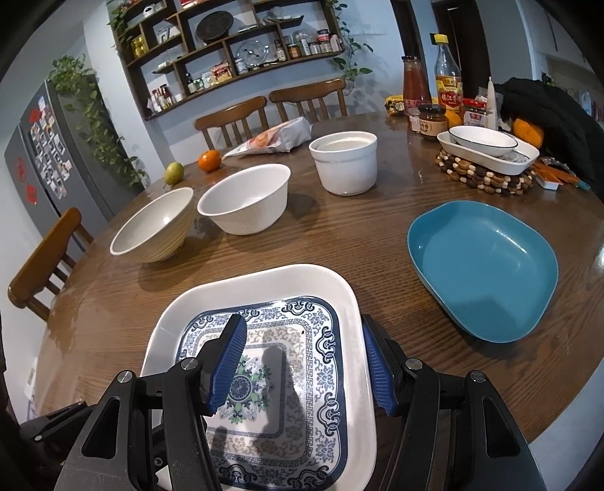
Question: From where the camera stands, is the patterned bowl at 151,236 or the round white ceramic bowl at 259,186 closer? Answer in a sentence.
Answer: The nearer one is the patterned bowl.

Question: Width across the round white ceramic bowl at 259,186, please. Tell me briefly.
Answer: Somewhere near 84 mm.

